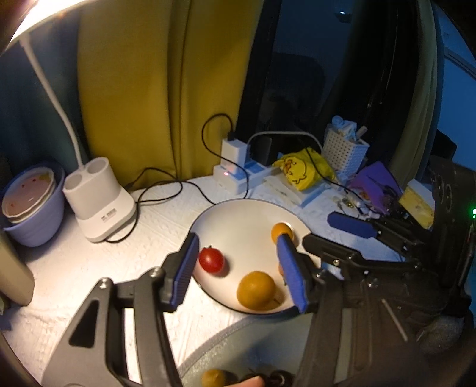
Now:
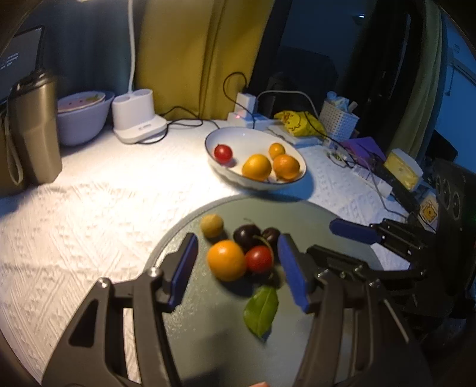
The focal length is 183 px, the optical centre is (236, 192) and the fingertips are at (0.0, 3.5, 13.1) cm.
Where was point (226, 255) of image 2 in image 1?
out of view
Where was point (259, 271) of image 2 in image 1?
out of view
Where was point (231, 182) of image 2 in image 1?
[227, 307]
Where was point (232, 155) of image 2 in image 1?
[223, 261]
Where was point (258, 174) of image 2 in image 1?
[261, 304]
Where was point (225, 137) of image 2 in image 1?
[213, 223]
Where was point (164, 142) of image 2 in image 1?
[136, 236]
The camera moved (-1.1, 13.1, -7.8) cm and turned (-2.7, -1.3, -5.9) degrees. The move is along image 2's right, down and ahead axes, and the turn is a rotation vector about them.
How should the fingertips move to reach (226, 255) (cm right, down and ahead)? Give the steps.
Match in image 1: out of view, so can't triangulate
Estimated depth ≈ 14.5 cm
Right of the camera ≈ -0.9 cm
Down from the camera ≈ 5.2 cm
Offset = (right, down, depth) − fingertips = (-0.9, 5.2, 14.5) − (0.0, 3.5, 13.1) = (-0.9, 1.7, 1.4) cm
Is that point where the fingertips would close? no
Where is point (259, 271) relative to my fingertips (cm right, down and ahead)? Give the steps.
Match in image 1: out of view, so can't triangulate
Estimated depth ≈ 15.4 cm
Right of the camera ≈ 2.1 cm
Down from the camera ≈ 7.2 cm
Offset = (right, down, depth) − fingertips = (2.1, 7.2, 15.4) − (0.0, 3.5, 13.1) = (2.1, 3.7, 2.3) cm
Is that point where the fingertips would close? no
